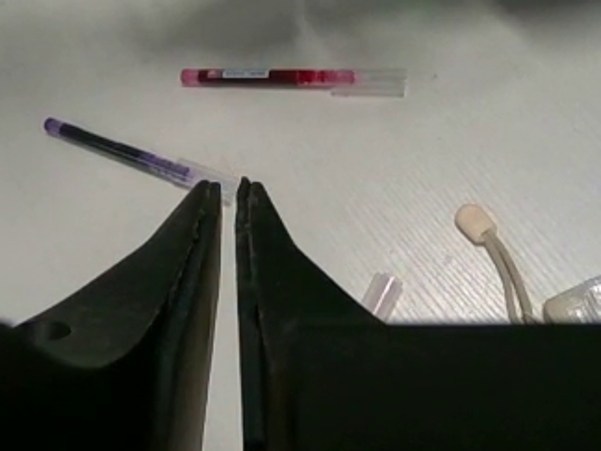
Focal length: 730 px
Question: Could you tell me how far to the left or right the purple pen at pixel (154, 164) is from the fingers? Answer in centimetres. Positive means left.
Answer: 5.8

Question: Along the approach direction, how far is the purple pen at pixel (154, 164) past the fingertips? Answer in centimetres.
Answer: 17.2

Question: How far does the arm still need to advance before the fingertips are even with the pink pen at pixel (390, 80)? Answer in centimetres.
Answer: 21.1

